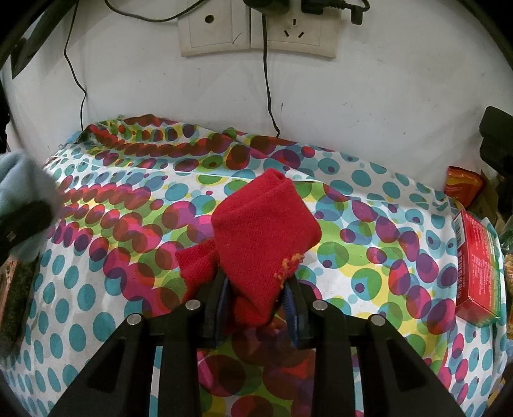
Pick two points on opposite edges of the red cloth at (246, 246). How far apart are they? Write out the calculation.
Real size ≈ 4.6 cm
Edge pixels: (211, 224), (292, 274)
Size in pixels = √((292 - 211)² + (274 - 224)²) = 95 px
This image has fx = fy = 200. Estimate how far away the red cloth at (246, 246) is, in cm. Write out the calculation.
Distance from the camera = focal length × real size / size in pixels = 200 × 4.6 / 95 = 9.7 cm
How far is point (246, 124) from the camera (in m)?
0.22
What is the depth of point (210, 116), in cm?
22.5
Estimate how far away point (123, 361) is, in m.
0.04
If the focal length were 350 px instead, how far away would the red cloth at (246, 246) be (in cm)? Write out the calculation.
Distance from the camera = focal length × real size / size in pixels = 350 × 4.6 / 95 = 16.9 cm
